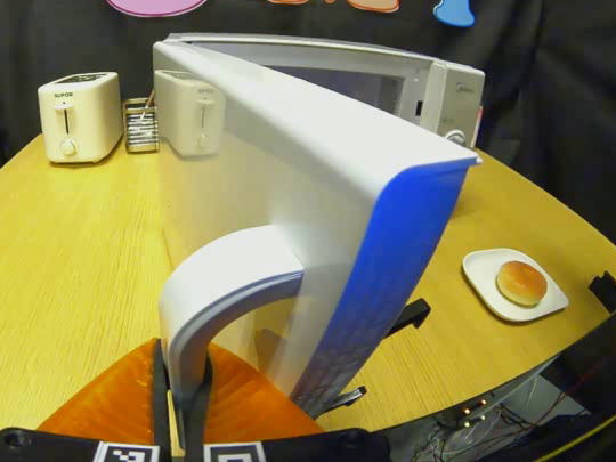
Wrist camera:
Relative to the camera, the white microwave oven at (434, 86) sits at a depth of 410 mm.
The estimated depth of pixel (38, 61) from the camera is 561 mm.
For pixel (7, 394) versus pixel (23, 223), closer to the camera is pixel (7, 394).
In camera coordinates, pixel (151, 308) has a depth of 307 mm.
In camera coordinates, pixel (317, 124) has a depth of 85 mm.
Pixel (180, 31) and pixel (145, 268) differ in depth, and the closer of them is pixel (145, 268).
